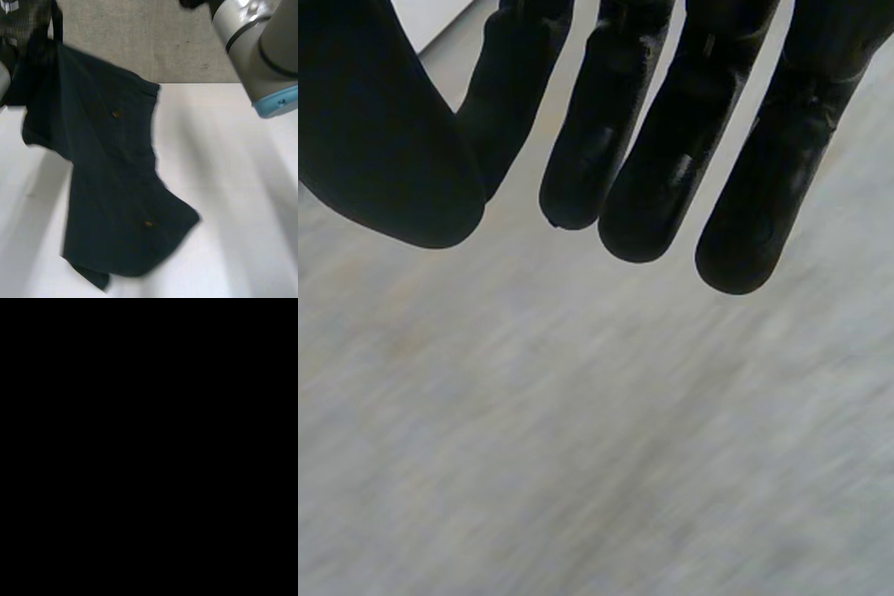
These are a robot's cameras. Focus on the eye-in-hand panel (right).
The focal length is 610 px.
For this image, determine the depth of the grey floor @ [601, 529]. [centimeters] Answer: approximately 52.5 cm
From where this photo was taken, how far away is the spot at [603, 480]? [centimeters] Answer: approximately 54.2 cm
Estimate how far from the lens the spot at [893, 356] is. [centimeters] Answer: approximately 54.5 cm
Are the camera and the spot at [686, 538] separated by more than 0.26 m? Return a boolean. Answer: true
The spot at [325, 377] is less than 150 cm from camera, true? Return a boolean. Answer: true
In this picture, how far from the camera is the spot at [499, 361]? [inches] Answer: approximately 24.1 in
